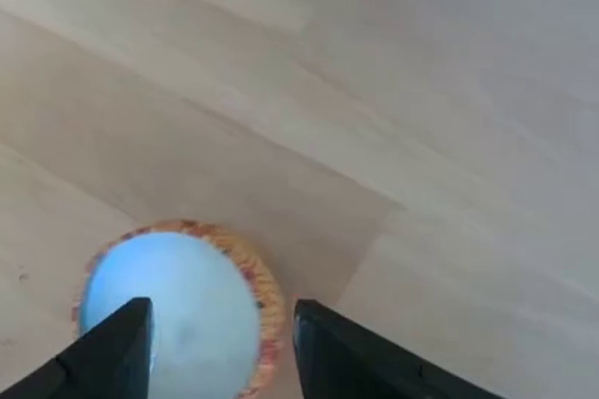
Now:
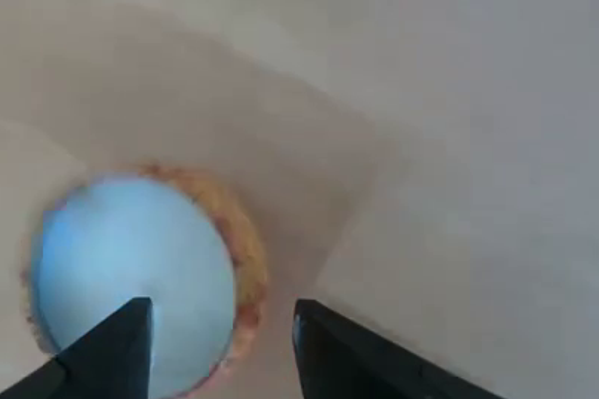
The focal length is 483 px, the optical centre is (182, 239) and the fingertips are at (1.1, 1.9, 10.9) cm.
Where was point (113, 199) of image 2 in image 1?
[155, 249]
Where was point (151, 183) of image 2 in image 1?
[189, 237]
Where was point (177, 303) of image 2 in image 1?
[209, 338]
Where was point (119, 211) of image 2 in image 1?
[165, 262]
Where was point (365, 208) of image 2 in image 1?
[367, 263]
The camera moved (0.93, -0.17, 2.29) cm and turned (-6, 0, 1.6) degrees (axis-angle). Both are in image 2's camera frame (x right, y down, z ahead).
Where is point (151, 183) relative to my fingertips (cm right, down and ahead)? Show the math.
In image 1: (189, 237)
Lens distortion: small
Without the rotation = (189, 237) rotated by (6, 0, -1.6) degrees = (188, 186)
Shift in x = 188 - 151 = 37 px
Pixels from centre = 188 - 182 = 6 px
Depth = (focal length * move right - pixels from centre * move ahead) / shift = (483 * 0.93 - 6 * 2.29) / 37 = (449.19 - 13.74) / 37 = 435.45 / 37 = 11.8 cm
Right of the camera = (x - centre x) * depth / focal length = (151 - 182) * 11.8 / 483 = -0.8 cm
Down from the camera = (y - centre y) * depth / focal length = (183 - 239) * 11.8 / 483 = -1.4 cm
From the fingertips = (right, down, depth) - fingertips = (-0.8, -1.4, 11.8) - (1.1, 1.9, 10.9) = (-1.9, -3.3, 0.9) cm
If I closed now, would that point be between the fingertips? no
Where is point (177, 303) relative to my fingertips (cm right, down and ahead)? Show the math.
In image 1: (209, 338)
Lens distortion: small
Without the rotation = (209, 338) rotated by (6, 0, -1.6) degrees = (211, 285)
Shift in x = 211 - 177 = 34 px
Pixels from centre = 211 - 182 = 29 px
Depth = (focal length * move right - pixels from centre * move ahead) / shift = (483 * 0.93 - 29 * 2.29) / 34 = (449.19 - 66.41) / 34 = 382.78 / 34 = 11.3 cm
Right of the camera = (x - centre x) * depth / focal length = (177 - 182) * 11.3 / 483 = -0.1 cm
Down from the camera = (y - centre y) * depth / focal length = (303 - 239) * 11.3 / 483 = 1.5 cm
From the fingertips = (right, down, depth) - fingertips = (-0.1, 1.5, 11.3) - (1.1, 1.9, 10.9) = (-1.2, -0.4, 0.4) cm
If I closed now, would that point be between the fingertips? yes
